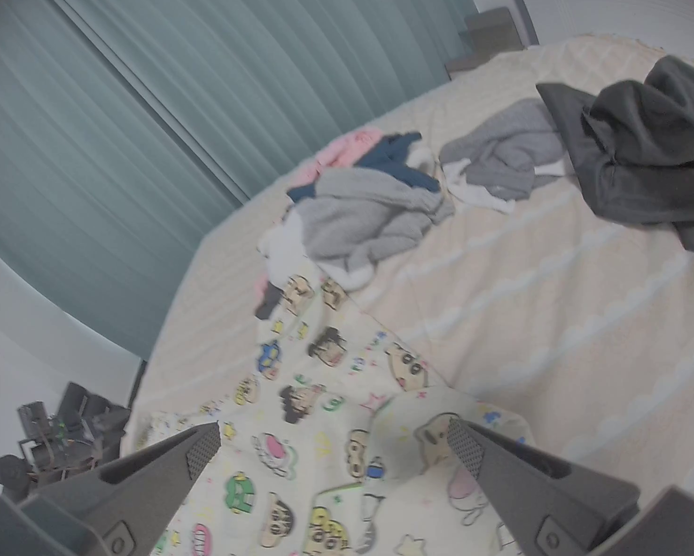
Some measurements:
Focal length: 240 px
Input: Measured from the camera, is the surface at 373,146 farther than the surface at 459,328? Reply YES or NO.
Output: YES.
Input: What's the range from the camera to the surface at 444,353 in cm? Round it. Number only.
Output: 21
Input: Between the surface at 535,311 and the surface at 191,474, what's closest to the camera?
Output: surface at 191,474
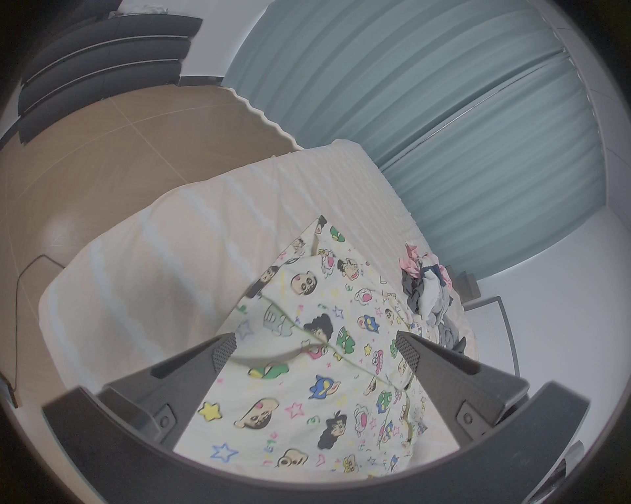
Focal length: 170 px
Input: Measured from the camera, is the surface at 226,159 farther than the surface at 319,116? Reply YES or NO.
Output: NO.
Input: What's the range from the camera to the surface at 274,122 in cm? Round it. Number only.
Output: 130
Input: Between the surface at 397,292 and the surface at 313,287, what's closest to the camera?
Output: surface at 313,287
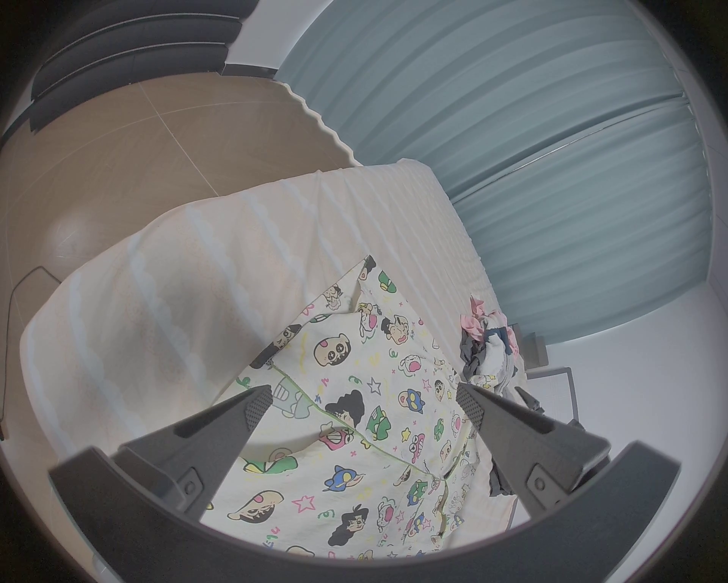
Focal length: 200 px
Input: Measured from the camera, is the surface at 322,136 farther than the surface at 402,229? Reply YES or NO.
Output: YES.
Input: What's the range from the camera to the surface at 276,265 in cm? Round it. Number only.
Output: 22
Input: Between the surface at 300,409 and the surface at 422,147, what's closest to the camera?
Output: surface at 300,409
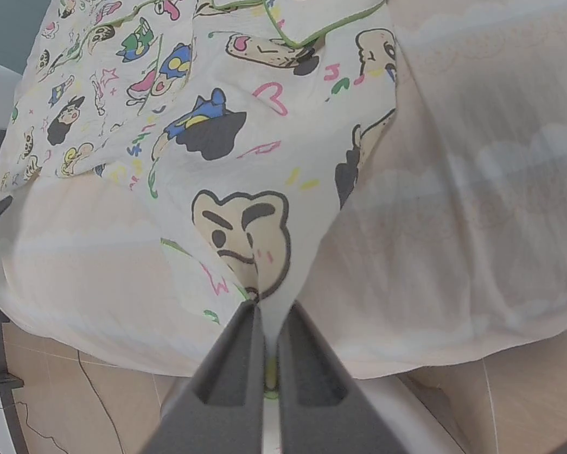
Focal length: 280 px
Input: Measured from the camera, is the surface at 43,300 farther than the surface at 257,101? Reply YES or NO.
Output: YES.
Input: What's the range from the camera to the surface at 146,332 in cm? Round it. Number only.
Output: 19
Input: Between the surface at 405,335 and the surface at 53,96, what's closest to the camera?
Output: surface at 405,335
